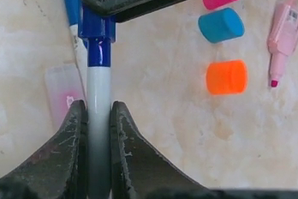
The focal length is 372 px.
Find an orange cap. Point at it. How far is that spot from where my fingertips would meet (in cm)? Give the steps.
Where the fingertips would meet: pixel (102, 116), depth ≈ 14.9 cm
Orange cap: pixel (226, 77), depth ≈ 28.9 cm
Ahead = object depth - fingertip depth = 28.9 - 14.9 = 14.0 cm
Right of the fingertips ≈ 9.3 cm
Down from the fingertips ≈ -1.1 cm
Total distance = √(ahead² + right² + down²) = √(14.0² + 9.3² + (-1.1)²) = 16.8 cm
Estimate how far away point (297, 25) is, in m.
0.341
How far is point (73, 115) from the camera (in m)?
0.129
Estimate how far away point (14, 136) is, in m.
0.238
